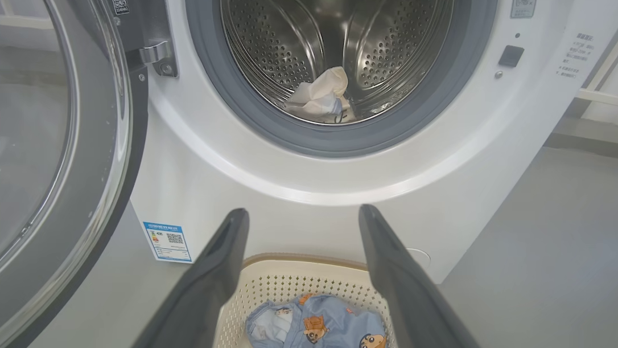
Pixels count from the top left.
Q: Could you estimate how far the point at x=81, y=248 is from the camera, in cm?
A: about 17.6 cm
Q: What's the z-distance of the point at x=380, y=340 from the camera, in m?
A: about 0.433 m
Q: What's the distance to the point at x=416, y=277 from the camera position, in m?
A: about 0.071 m
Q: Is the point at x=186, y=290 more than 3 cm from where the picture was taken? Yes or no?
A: yes
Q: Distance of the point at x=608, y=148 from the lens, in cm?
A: about 113.0 cm
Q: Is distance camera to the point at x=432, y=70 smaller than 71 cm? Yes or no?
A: yes
